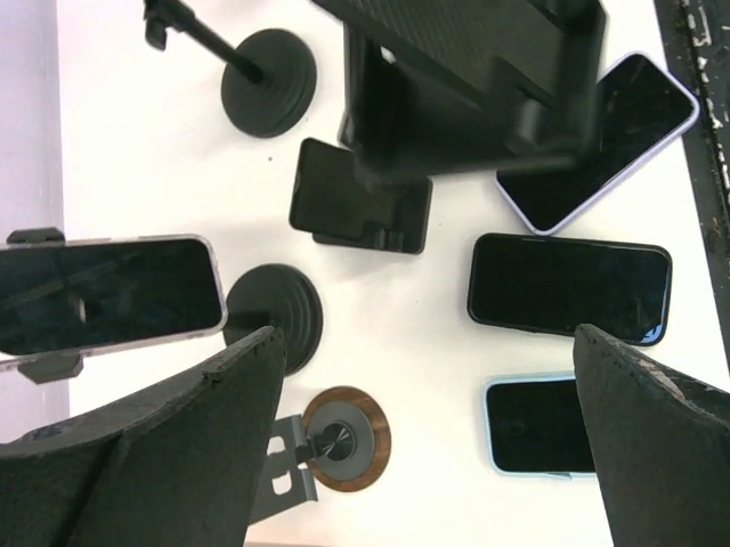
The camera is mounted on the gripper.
1. Would a gripper entering from the right border of the photo reach the black phone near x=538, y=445 sooner than one entering from the left border?
Yes.
2. In the camera image, with column numbers increasing rightward, does the black phone have a smaller or larger column number than the gripper?
Larger.
